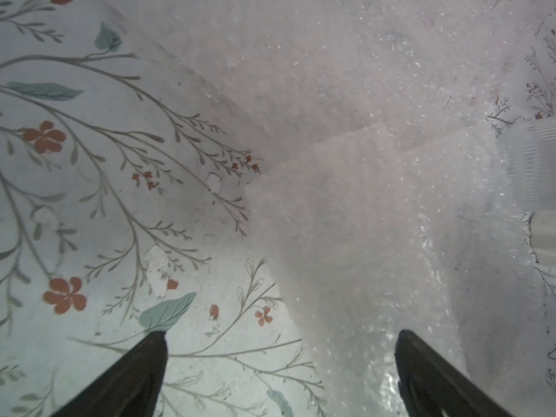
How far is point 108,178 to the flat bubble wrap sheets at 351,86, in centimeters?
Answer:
16.3 centimeters
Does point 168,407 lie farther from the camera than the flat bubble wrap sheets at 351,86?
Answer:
No
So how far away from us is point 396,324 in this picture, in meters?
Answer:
0.162 meters
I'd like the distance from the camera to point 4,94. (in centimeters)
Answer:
12.4 centimeters
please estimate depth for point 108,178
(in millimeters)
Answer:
136 millimeters
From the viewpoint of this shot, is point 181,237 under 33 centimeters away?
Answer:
Yes
